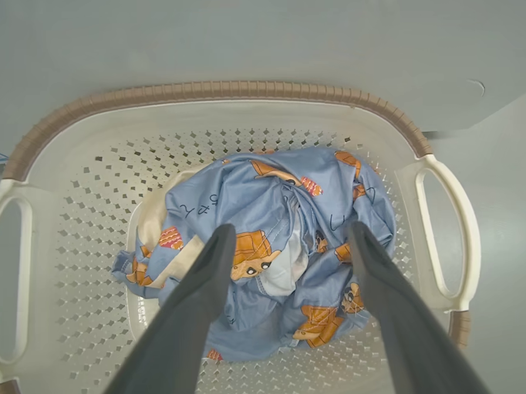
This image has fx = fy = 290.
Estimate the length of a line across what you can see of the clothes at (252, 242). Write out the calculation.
Actual size ≈ 19.2 cm
Edges: (234, 154), (276, 352)
Size in the image = √((276 − 234)² + (352 − 154)²) = 202 px
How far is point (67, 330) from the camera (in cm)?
20.0
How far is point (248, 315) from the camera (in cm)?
27.8
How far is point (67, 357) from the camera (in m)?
0.19
